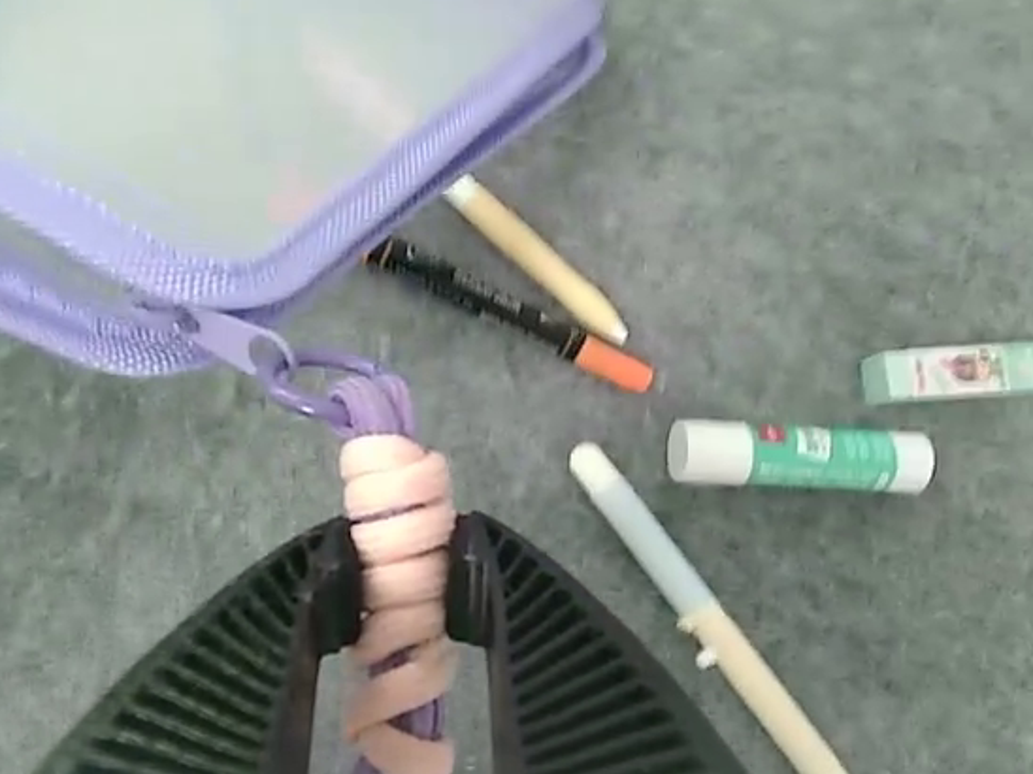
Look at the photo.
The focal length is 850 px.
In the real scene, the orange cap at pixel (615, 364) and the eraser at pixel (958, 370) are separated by four inches, point to point.
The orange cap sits eleven inches from the camera.
